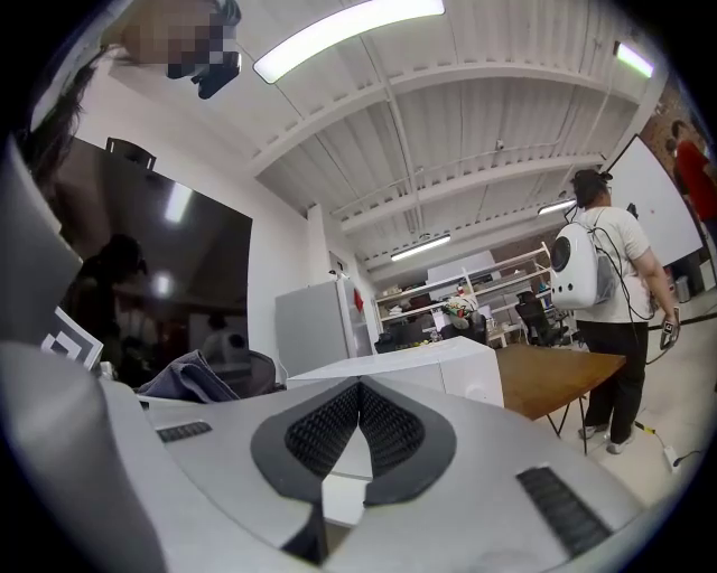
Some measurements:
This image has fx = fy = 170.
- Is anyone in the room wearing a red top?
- Yes, someone at the far right.
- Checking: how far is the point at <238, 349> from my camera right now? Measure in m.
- 0.51m
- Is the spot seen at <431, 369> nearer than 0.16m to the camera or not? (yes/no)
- no
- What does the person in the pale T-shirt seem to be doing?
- Standing with a wired handheld device
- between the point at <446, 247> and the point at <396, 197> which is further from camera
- the point at <446, 247>
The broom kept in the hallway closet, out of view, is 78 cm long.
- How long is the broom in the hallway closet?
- The broom in the hallway closet is 78 cm long.
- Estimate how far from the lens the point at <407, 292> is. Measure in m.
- 3.50m
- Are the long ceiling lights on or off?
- On
